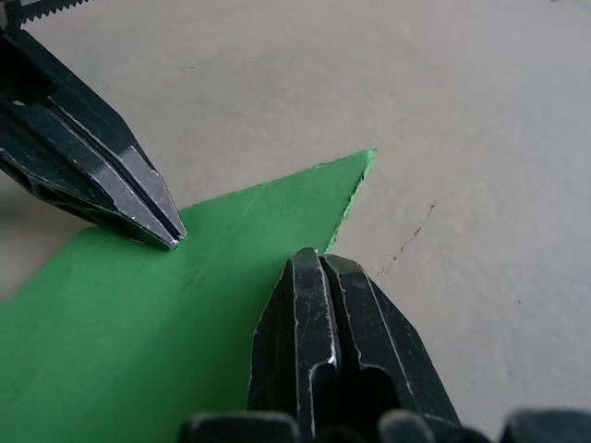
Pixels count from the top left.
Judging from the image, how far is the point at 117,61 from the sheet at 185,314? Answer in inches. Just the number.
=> 5.4
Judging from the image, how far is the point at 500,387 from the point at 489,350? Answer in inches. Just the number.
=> 0.3
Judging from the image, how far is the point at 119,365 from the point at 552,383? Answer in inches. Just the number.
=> 4.3
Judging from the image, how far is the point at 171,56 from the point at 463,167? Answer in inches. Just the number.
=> 5.5
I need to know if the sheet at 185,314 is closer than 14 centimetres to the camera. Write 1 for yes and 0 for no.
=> 1
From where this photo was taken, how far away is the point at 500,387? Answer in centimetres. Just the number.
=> 8.5
